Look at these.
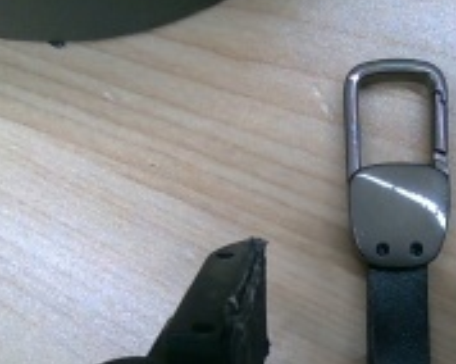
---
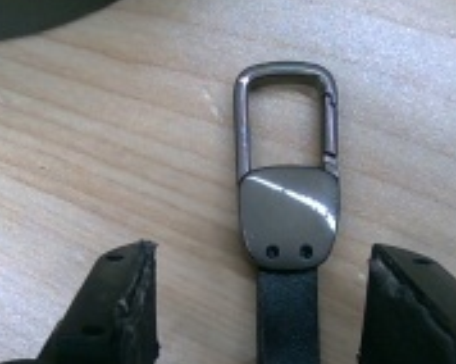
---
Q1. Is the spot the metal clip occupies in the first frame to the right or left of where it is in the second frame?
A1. right

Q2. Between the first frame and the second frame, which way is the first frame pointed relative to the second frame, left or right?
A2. left

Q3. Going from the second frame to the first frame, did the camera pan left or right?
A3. left

